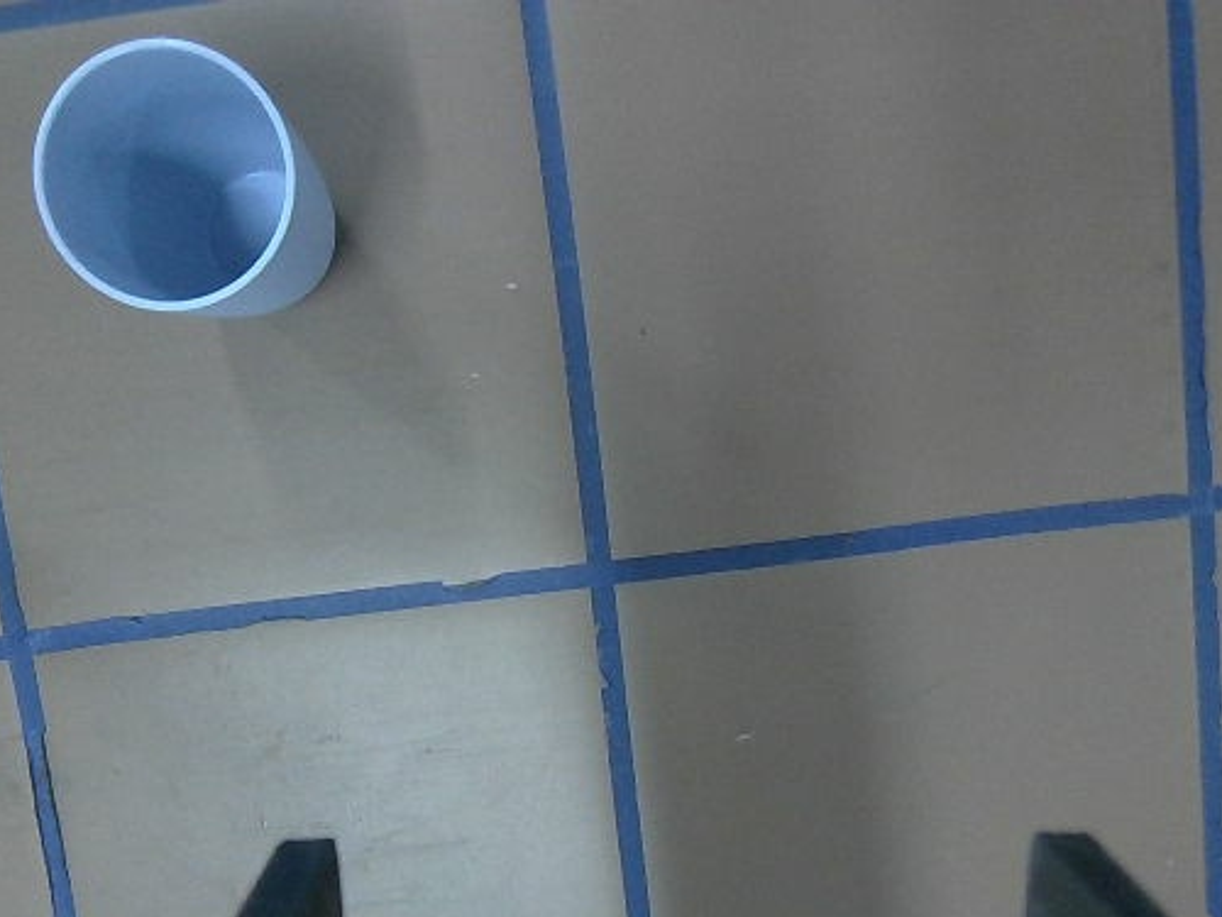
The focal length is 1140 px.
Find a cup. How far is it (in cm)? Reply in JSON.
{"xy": [179, 194], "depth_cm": 42.2}
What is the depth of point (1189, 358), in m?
0.44
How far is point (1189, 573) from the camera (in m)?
0.45
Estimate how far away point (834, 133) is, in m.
0.43
